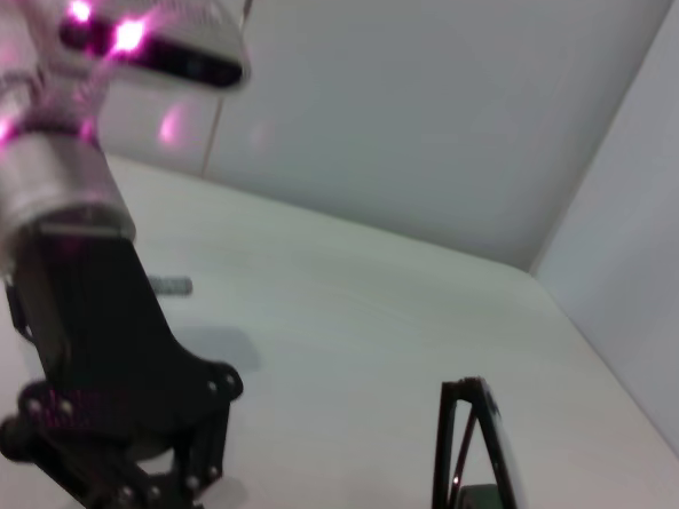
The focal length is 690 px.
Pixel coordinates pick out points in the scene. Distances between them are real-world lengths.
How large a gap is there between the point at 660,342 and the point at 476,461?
0.699 feet

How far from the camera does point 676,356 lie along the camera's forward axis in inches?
21.44

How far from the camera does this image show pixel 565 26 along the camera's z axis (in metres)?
0.687

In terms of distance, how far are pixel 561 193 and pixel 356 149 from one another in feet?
0.787

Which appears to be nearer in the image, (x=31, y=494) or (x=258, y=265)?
(x=31, y=494)

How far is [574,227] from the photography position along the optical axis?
0.743 meters

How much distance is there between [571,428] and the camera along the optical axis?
53.3 cm

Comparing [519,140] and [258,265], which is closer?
[258,265]

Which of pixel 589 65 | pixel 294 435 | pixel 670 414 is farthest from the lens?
pixel 589 65

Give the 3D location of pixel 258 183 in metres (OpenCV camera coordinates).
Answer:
(-0.084, -0.074, 0.724)

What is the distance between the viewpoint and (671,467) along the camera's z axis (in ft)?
1.728

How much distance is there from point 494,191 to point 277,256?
0.285m

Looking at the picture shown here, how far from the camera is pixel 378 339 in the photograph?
1.825 feet

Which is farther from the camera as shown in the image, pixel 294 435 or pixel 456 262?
pixel 456 262

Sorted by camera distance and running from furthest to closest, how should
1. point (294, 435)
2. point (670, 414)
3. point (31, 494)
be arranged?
point (670, 414), point (294, 435), point (31, 494)

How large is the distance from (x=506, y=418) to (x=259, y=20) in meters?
0.408

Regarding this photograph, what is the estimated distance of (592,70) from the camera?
0.716 metres

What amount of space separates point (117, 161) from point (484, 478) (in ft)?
1.473

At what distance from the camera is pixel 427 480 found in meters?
0.423

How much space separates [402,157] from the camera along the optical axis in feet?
2.417

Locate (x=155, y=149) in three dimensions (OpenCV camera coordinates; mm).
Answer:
(-179, -103, 684)

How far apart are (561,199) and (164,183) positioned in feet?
1.408

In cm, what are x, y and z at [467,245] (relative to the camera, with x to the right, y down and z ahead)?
(15.1, -1.1, 81.1)
